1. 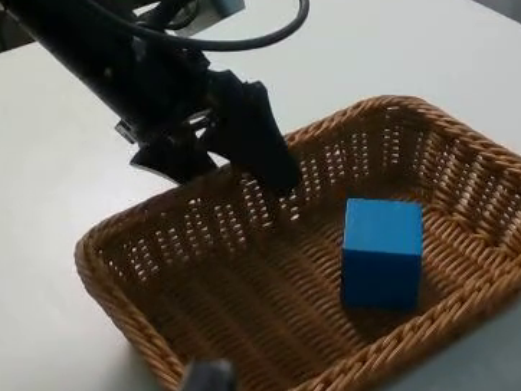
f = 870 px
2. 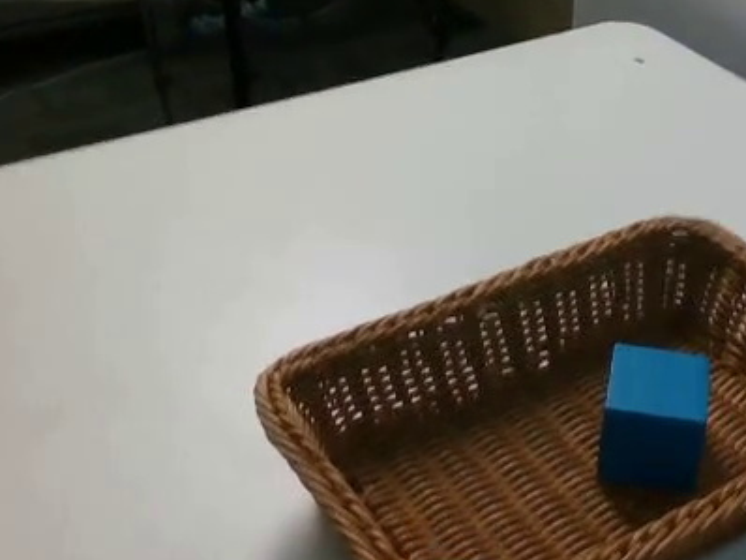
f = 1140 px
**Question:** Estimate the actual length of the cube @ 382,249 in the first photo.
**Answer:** Around 2.8 inches.

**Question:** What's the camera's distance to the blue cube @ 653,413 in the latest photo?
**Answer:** Around 21.6 inches.

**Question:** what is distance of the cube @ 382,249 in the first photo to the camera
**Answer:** Around 21.6 inches.

